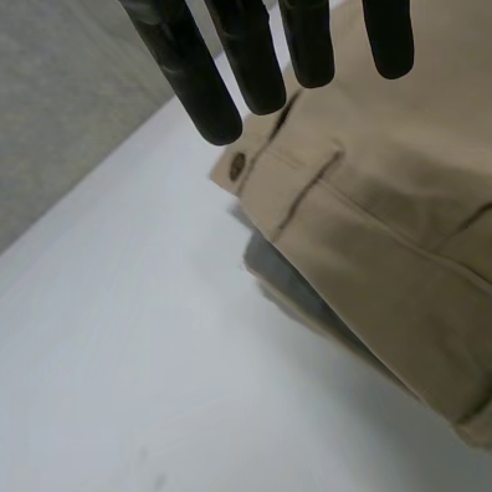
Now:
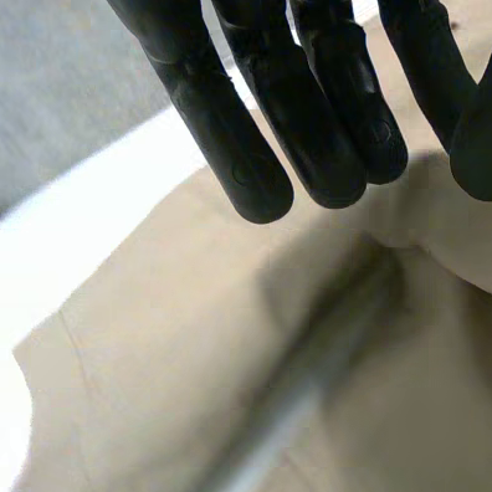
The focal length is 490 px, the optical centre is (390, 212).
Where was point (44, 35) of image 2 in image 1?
out of view
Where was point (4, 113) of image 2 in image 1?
out of view
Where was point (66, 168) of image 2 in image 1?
out of view
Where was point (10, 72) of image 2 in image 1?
out of view
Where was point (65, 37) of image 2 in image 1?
out of view
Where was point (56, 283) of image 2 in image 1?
out of view
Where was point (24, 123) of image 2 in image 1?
out of view
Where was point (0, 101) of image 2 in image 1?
out of view
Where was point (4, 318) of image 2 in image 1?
out of view
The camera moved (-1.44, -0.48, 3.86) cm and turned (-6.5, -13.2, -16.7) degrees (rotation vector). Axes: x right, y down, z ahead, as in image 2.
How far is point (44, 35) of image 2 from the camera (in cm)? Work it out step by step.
Match in image 1: out of view, so can't triangulate
Depth: about 61.4 cm
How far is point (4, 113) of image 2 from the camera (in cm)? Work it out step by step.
Match in image 1: out of view, so can't triangulate
Depth: about 63.3 cm
